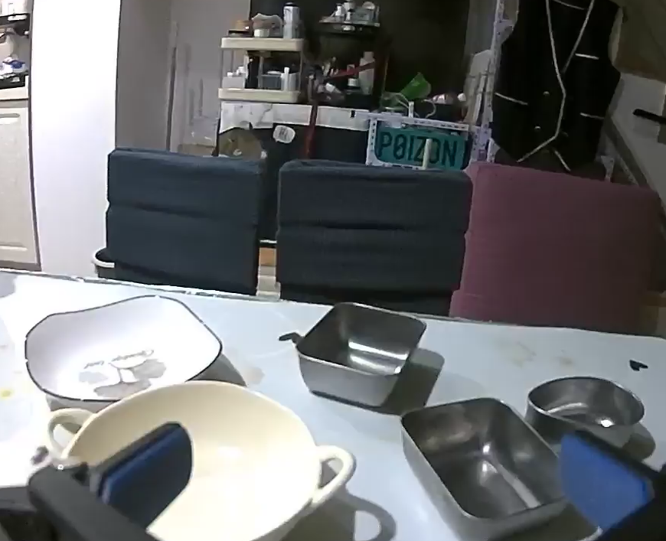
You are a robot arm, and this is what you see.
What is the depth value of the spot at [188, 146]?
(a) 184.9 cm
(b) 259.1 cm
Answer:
(b)
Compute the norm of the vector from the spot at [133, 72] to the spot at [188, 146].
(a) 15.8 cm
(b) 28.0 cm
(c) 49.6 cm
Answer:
(c)
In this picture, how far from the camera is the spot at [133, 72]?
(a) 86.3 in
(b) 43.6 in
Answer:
(a)
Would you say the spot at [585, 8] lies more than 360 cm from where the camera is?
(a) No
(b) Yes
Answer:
(a)
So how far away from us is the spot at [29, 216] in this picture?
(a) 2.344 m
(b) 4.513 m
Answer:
(a)
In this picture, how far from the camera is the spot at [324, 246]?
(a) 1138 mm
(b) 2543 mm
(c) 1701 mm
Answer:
(a)
